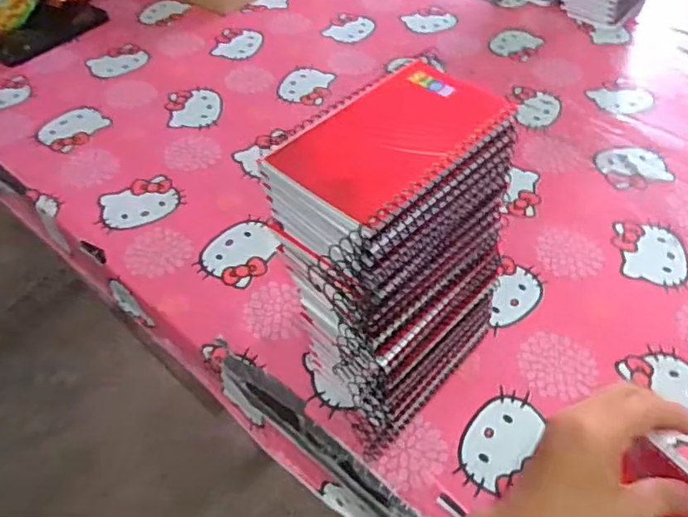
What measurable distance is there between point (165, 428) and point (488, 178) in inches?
43.22

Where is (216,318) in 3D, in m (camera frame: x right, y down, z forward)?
(-0.111, 0.053, 0.543)

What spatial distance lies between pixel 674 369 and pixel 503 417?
0.16 metres

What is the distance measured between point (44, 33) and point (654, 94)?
866 millimetres

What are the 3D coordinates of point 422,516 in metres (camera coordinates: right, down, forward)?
(0.059, 0.183, 0.417)

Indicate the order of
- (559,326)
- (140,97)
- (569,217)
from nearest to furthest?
(559,326) → (569,217) → (140,97)

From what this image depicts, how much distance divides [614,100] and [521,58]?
0.15m

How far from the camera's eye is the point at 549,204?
0.60 metres

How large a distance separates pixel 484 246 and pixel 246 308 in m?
0.25

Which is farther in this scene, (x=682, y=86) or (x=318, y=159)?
(x=682, y=86)

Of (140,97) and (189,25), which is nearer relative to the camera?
(140,97)

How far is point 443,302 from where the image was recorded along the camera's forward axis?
399 mm

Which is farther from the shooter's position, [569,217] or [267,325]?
[569,217]

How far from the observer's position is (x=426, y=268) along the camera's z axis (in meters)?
0.36

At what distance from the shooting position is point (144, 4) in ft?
3.08

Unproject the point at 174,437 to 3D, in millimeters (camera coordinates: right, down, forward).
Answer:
(-340, 368, 1276)

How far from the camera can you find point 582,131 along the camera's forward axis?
2.217 ft

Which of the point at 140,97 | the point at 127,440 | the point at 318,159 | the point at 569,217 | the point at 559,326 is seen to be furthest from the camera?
the point at 127,440

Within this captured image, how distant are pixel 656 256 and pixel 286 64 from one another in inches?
21.38

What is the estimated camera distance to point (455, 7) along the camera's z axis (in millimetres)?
882

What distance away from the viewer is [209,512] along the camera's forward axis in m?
1.30

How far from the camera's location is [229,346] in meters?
0.52

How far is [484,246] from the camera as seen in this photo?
0.40 metres
